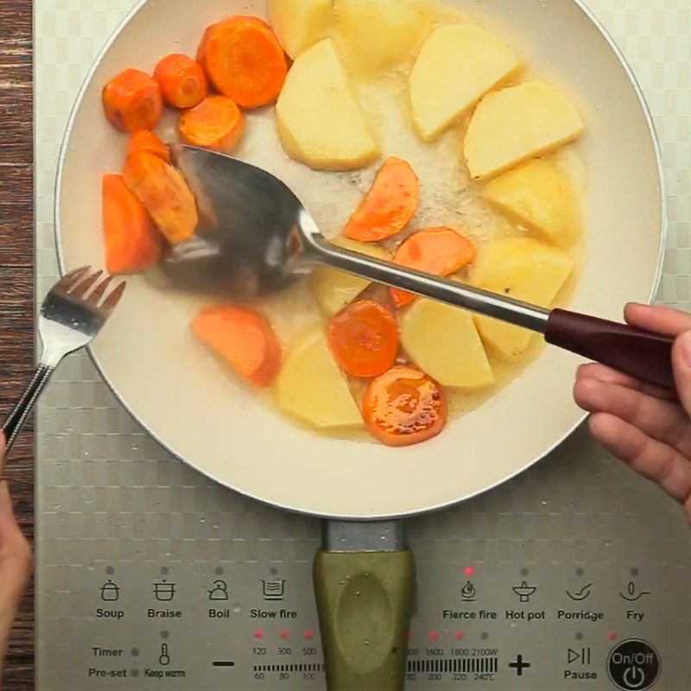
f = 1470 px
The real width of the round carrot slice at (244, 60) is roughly four centimetres.
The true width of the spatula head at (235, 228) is six centimetres.
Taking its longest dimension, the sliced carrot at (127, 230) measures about four centimetres.
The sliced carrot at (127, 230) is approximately two centimetres in width.
